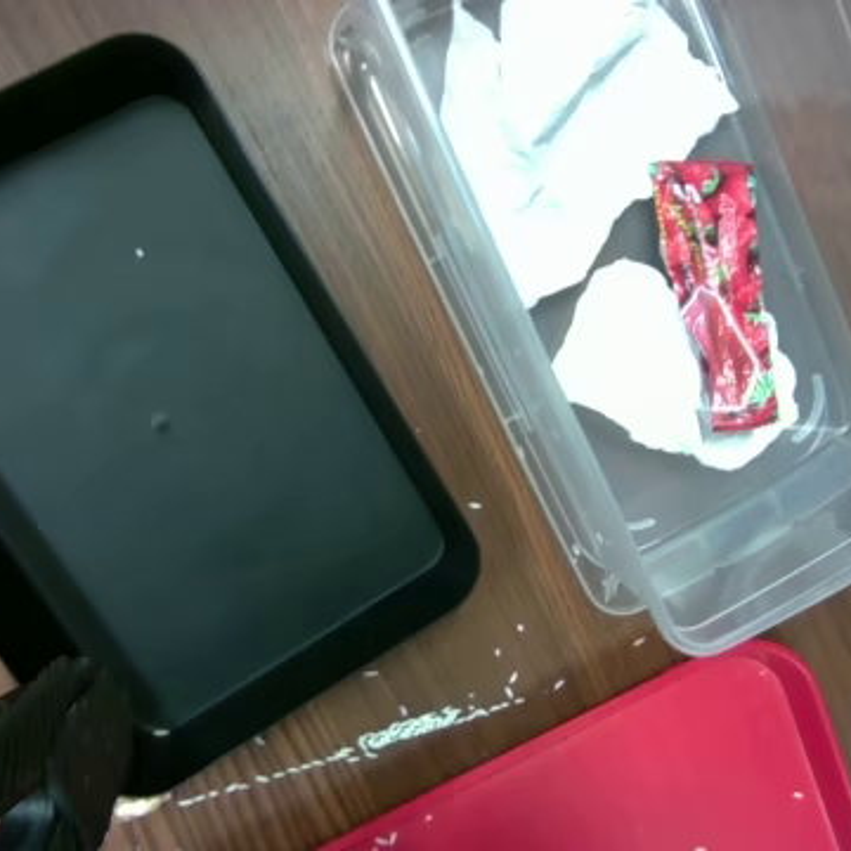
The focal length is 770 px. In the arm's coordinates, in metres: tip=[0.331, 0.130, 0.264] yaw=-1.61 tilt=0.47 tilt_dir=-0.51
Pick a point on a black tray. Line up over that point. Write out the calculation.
Black tray: pixel (31, 296)
Where the gripper would land: (357, 472)
Error right in the picture: about -0.140 m
Error up in the picture: about 0.078 m
Picture right, in the arm's axes = (cos(yaw), sin(yaw)) = (cos(-1.61), sin(-1.61)) = (-0.039, -0.999)
Picture up, in the arm's axes = (-sin(yaw), cos(yaw)) = (0.999, -0.039)
Move = error right * picture right + error up * picture up = -0.140 * (-0.039, -0.999) + 0.078 * (0.999, -0.039) = (0.083, 0.137) m
New position = tip + move = (0.331, 0.130) + (0.083, 0.137) = (0.414, 0.267) m
Length of the move = sqrt(0.083^2 + 0.137^2) = 0.160 m
Lined up to begin with (within 0.02 m)? 0.160 >= 0.02, so no
